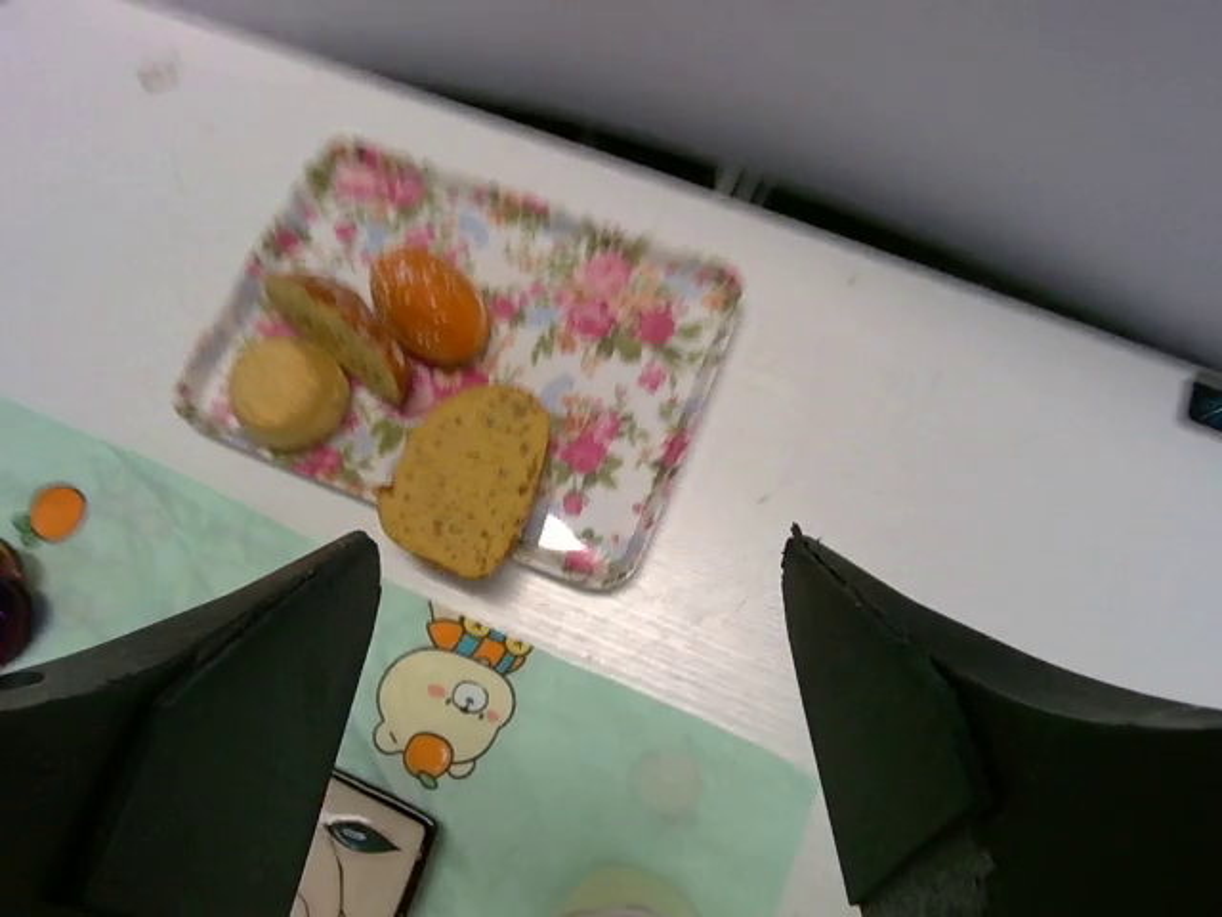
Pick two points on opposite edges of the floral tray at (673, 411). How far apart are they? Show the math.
True size ~ 30.9 cm
Opposite edges: (244, 264), (691, 441)
Apparent size = sqrt((691 - 244)**2 + (441 - 264)**2) = 481 px
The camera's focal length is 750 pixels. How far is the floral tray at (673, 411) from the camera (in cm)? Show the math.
Distance = focal length * true size / apparent size = 750 * 30.9 / 481 = 48.2 cm
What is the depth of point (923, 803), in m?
0.085
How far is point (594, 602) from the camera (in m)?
0.412
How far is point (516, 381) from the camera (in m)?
0.449
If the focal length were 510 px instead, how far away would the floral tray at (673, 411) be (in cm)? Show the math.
Distance = focal length * true size / apparent size = 510 * 30.9 / 481 = 32.8 cm
